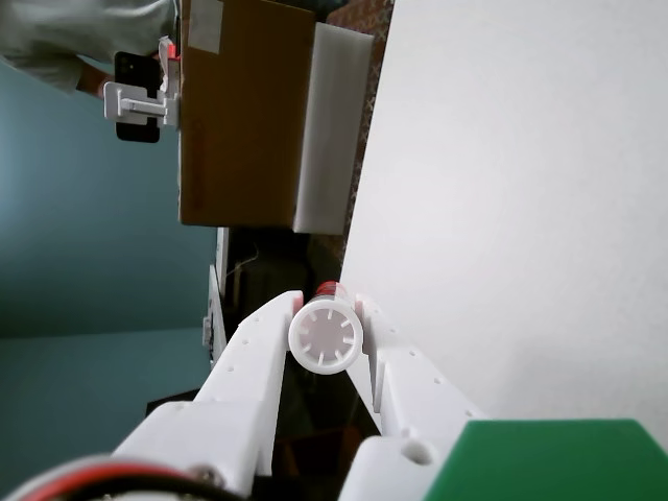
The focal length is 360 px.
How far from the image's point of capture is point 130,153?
2085 mm

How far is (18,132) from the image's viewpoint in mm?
1865

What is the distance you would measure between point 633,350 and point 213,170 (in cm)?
66.7

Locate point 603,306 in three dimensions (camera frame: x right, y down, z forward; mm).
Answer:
(153, 29, 203)

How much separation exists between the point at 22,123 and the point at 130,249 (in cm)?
86.3

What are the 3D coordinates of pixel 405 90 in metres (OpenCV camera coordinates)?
(0.076, -0.171, 0.377)

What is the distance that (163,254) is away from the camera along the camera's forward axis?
240.9cm

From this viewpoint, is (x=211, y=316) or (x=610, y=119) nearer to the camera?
(x=610, y=119)

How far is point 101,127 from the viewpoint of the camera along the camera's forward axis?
198.3 centimetres

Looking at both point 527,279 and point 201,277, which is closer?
point 527,279

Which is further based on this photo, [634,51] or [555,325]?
[555,325]

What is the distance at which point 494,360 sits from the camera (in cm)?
28.1

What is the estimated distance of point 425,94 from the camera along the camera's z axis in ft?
1.14

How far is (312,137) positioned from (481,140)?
1.536 ft

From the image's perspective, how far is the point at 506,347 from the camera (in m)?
0.27

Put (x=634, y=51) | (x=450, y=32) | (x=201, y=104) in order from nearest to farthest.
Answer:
(x=634, y=51)
(x=450, y=32)
(x=201, y=104)

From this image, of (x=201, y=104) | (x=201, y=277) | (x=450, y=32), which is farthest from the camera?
(x=201, y=277)

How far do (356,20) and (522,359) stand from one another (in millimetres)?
609

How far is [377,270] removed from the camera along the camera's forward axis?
0.45 m

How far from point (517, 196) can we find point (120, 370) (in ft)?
8.80

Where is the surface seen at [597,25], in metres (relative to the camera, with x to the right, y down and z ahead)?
(0.147, -0.127, 0.197)

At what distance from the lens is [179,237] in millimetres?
2400

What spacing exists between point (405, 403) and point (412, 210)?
0.31 m
